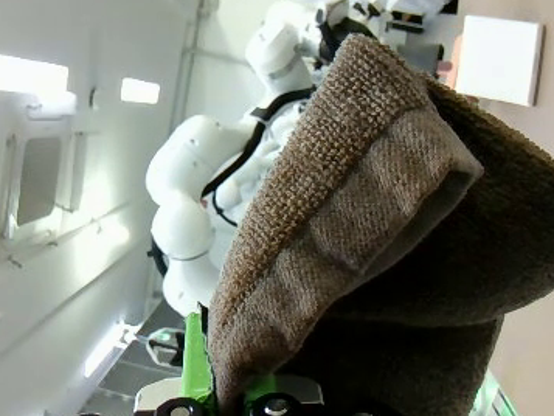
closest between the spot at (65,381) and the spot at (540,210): spot at (540,210)
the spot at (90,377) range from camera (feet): 14
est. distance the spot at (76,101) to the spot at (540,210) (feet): 11
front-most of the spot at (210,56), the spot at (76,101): spot at (76,101)
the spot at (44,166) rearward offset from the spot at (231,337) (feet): 10
